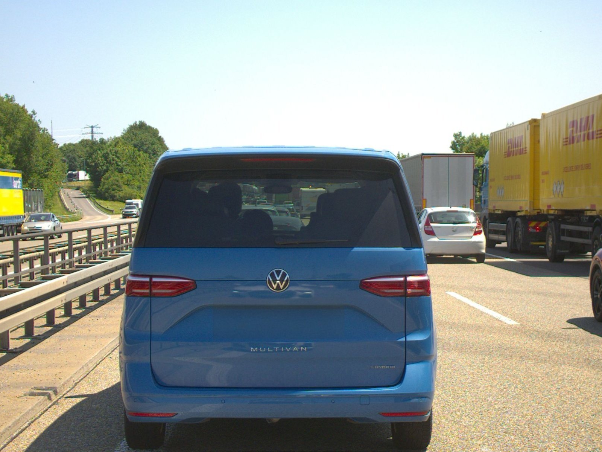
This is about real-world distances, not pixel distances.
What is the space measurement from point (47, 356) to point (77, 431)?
12.9 ft

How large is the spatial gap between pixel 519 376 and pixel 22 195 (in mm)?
67058

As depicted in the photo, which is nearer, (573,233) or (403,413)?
(403,413)

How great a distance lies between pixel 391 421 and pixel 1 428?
9.45 feet

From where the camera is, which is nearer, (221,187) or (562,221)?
(221,187)

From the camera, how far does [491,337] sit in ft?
49.7

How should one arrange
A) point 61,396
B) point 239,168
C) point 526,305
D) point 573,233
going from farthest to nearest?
point 573,233 > point 526,305 > point 61,396 > point 239,168

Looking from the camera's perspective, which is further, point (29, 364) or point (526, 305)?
point (526, 305)

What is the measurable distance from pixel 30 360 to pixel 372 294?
584cm

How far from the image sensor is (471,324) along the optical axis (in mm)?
16690

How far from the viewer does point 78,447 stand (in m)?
8.21

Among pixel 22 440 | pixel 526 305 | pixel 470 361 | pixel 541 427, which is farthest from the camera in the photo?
pixel 526 305

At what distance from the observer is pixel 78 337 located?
14331mm

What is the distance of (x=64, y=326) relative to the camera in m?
15.4

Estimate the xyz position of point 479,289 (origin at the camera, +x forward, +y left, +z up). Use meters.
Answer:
(23.60, -3.27, -1.14)

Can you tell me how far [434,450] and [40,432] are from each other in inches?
109

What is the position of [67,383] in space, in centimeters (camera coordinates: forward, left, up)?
(1081, 196, -131)

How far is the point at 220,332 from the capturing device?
7.22 m

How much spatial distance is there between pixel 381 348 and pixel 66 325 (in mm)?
8788

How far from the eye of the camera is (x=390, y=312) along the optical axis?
7.22 meters

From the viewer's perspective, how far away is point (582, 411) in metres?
9.67

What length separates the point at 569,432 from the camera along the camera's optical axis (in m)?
8.74

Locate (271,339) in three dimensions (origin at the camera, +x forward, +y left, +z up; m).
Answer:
(7.21, 0.16, -0.63)
